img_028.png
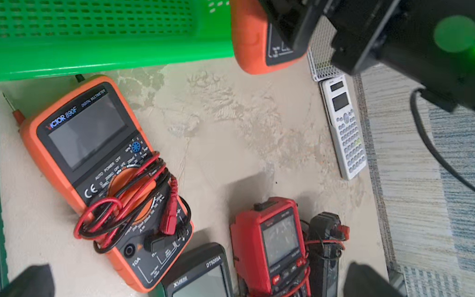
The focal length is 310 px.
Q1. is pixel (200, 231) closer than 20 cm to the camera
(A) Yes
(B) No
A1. (B)

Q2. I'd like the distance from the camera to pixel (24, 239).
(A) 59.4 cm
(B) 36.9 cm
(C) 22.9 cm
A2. (C)

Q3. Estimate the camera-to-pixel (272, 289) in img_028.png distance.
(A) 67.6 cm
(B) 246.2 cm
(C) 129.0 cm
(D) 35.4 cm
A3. (D)

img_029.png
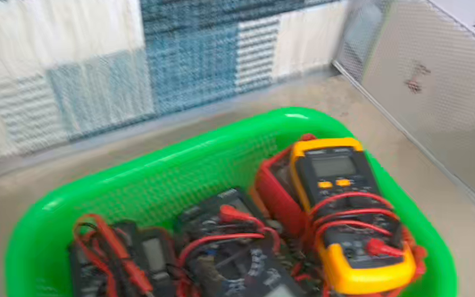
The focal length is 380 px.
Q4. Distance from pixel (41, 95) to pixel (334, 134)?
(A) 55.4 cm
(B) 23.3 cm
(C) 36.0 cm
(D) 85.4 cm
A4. (C)

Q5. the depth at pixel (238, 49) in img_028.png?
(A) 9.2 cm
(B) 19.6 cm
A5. (B)

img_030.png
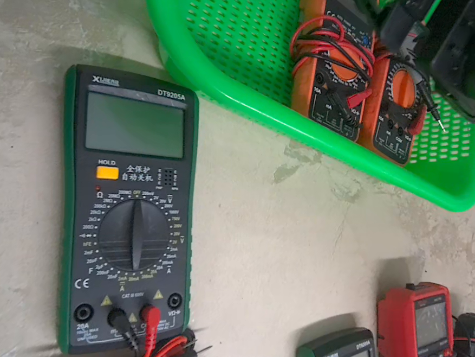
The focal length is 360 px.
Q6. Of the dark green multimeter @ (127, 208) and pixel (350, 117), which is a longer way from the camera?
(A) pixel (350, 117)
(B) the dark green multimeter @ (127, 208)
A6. (A)

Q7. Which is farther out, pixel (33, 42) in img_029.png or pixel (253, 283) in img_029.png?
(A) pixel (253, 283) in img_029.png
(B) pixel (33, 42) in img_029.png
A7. (B)

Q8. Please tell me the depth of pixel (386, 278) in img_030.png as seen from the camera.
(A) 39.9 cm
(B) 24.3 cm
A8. (A)

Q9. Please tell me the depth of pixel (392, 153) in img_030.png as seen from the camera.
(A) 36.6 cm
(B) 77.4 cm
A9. (A)

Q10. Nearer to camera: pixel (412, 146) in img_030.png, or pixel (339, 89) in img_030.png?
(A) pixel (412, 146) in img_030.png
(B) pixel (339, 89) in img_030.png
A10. (B)

